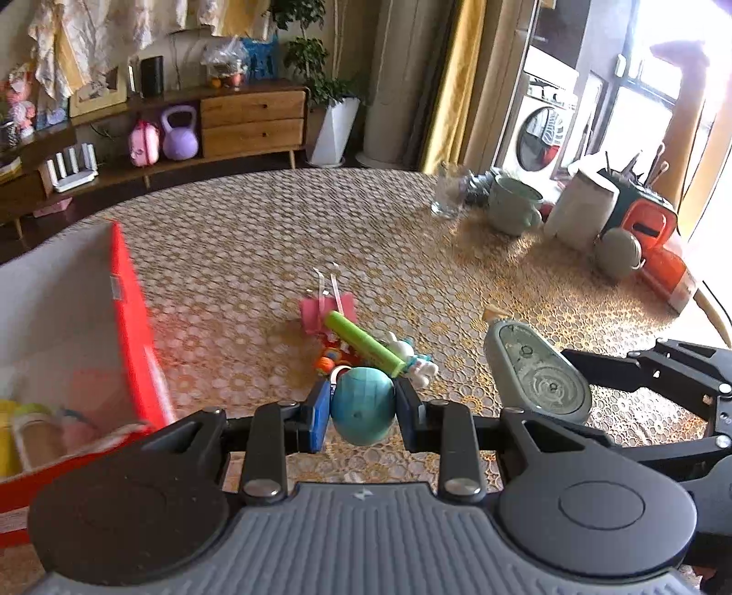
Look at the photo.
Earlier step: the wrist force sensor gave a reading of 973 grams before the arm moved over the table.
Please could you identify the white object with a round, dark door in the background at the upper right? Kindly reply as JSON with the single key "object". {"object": "washing machine"}
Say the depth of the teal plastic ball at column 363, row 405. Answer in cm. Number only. 14.0
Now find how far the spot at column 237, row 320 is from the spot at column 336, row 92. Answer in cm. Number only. 153.5
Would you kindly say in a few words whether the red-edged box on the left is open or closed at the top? Open at the top
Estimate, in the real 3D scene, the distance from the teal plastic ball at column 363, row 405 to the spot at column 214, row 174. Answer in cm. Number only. 175.7
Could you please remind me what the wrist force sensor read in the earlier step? The wrist force sensor read 973 grams.
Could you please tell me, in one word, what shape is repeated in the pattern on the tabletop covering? Hexagons
